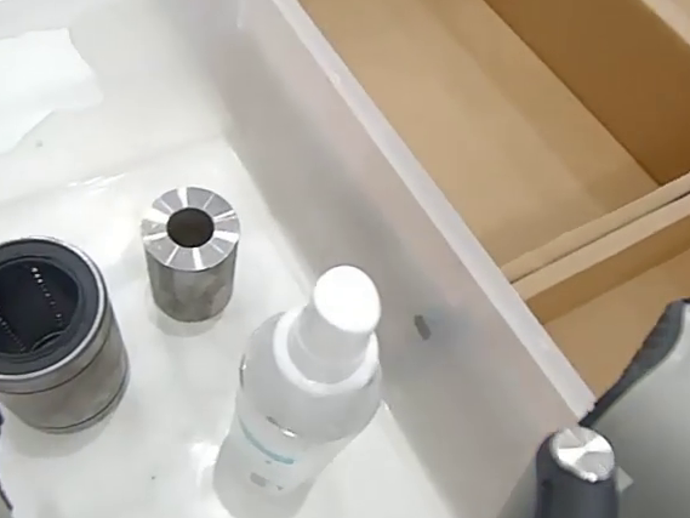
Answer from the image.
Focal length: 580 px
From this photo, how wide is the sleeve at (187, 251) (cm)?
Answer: approximately 3.4 cm
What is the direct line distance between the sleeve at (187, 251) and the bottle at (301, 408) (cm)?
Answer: approximately 9.8 cm
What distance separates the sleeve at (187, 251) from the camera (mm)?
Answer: approximately 217 mm
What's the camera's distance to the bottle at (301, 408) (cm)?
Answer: approximately 13.8 cm
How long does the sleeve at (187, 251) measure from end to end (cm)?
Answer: approximately 5.9 cm
